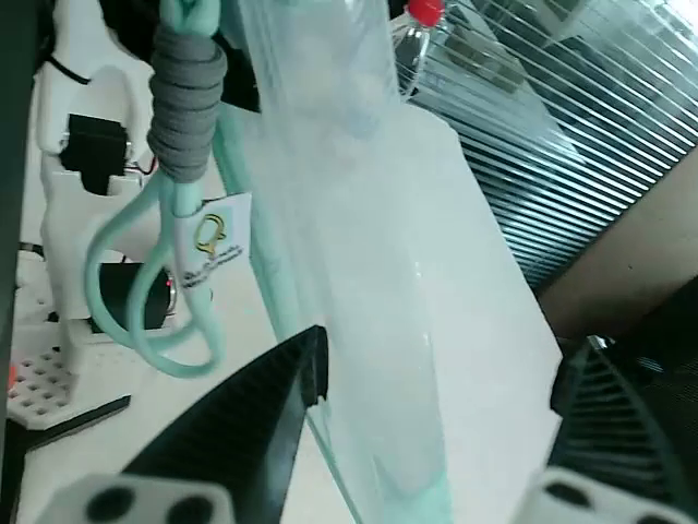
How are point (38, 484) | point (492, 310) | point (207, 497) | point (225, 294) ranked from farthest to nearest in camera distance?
point (492, 310) > point (225, 294) > point (38, 484) > point (207, 497)

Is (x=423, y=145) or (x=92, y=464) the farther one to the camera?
(x=423, y=145)

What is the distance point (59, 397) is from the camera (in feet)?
0.958

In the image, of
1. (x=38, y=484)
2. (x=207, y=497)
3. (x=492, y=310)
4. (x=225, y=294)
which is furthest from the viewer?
(x=492, y=310)

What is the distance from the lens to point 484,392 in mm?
495

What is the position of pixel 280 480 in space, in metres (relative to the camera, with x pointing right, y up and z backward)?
(-0.015, -0.042, -0.095)

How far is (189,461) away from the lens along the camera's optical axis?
0.269ft

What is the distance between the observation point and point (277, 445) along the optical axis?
0.093m

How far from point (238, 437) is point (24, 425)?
25.9 centimetres

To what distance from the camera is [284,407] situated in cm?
9.9

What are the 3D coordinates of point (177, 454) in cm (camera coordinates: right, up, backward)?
(-3.0, -3.2, -8.3)

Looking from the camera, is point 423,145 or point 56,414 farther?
point 423,145

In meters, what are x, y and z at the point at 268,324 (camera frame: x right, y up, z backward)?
(-0.074, -0.051, -0.403)

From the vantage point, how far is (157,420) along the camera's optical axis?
1.044 ft

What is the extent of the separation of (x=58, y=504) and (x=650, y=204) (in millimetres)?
1386

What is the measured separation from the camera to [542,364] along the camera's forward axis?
0.572 metres

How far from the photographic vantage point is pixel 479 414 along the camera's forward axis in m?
0.475

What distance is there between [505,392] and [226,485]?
0.476 m

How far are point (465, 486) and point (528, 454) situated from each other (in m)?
0.096

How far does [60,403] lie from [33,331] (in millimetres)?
49

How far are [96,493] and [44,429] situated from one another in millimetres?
261

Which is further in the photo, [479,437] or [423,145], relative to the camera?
[423,145]

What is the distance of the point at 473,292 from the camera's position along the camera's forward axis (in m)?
0.581
